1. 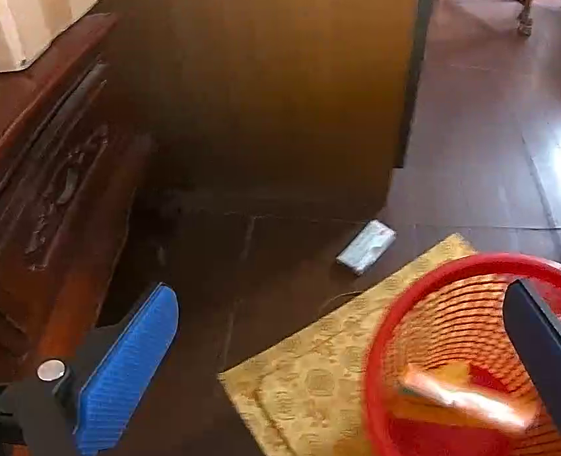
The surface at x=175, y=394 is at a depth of 58.9cm.
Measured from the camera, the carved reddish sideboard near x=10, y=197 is 33.1cm away.
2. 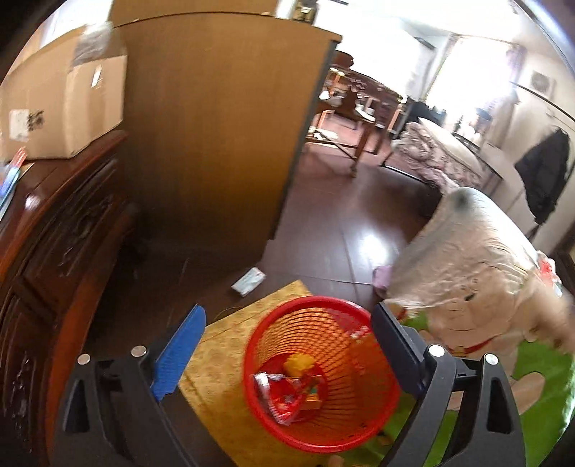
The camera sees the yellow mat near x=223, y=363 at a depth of 35.0cm.
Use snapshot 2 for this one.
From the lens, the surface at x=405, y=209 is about 135.4cm away.
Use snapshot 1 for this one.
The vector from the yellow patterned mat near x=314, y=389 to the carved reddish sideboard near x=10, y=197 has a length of 36.2cm.
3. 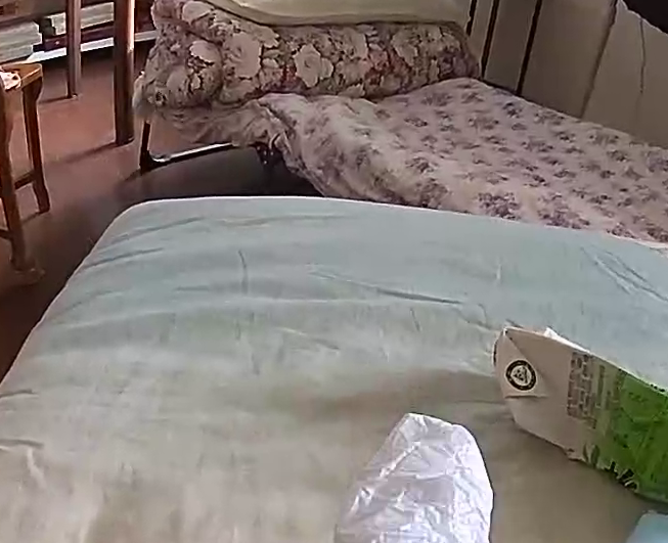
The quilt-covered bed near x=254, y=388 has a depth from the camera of 25.4cm.
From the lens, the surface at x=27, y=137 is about 148.4cm away.
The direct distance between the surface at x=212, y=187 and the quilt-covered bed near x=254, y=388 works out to 152.7cm.
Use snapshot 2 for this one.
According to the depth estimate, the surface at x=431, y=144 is 122.4cm from the camera.
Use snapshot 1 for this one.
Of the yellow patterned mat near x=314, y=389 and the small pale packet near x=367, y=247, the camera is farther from the small pale packet.
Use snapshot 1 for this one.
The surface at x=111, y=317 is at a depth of 67.1cm.
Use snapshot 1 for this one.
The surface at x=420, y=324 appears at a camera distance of 34.0cm.
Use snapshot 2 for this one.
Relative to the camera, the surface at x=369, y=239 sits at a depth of 100.8cm.
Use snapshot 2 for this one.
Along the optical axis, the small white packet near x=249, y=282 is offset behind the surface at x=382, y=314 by 56.9cm.
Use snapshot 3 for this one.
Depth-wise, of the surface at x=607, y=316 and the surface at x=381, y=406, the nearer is the surface at x=381, y=406.
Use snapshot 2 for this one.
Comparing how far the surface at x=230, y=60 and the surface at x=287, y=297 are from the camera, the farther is the surface at x=287, y=297.
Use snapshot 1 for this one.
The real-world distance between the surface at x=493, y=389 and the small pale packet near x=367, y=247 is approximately 37.2cm.
